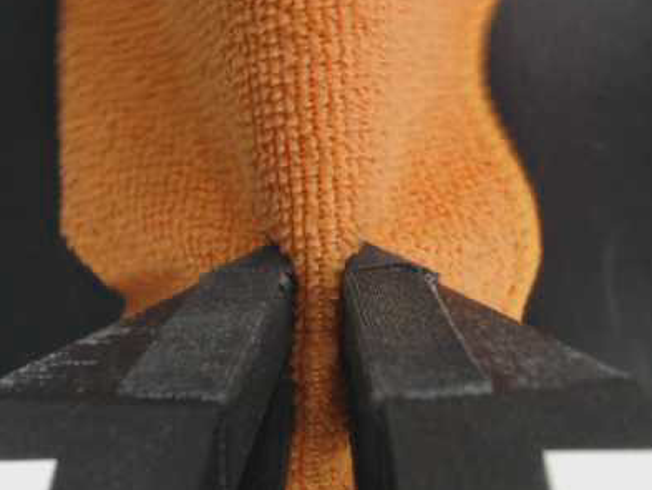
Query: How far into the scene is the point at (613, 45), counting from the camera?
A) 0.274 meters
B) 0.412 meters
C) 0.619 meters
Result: A) 0.274 meters
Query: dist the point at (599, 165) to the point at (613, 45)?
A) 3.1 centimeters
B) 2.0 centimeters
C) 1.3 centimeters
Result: A) 3.1 centimeters
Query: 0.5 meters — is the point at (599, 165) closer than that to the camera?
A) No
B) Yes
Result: B) Yes
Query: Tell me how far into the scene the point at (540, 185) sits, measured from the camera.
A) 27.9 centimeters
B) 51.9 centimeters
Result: A) 27.9 centimeters
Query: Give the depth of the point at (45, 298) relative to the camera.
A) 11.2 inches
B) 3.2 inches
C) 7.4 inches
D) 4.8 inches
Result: A) 11.2 inches
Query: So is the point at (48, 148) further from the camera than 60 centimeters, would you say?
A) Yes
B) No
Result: B) No
